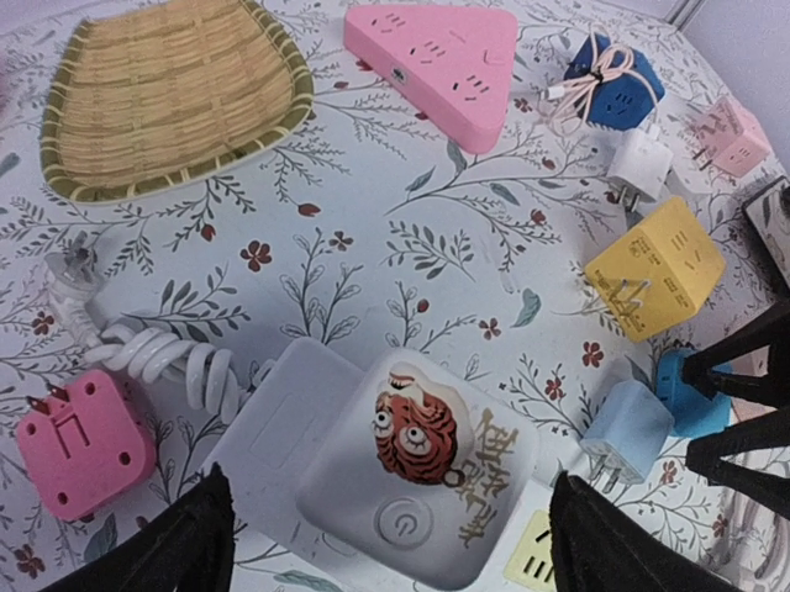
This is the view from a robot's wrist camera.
If the camera were focused on the white plug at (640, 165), would switching to the pink adapter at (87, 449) mean focusing nearer?
Yes
If you walked around to the far side and faced the camera, would the white plug be on your left or right relative to the pink adapter?
Left
If the pink adapter switched sides relative to the gripper, would it end up on the camera's left?
No
Trimming the picture strip by strip from its top, does the white plug survive longer than the pink adapter?
No
Which image direction, right or left, takes a centred tool toward the white plug?
Right
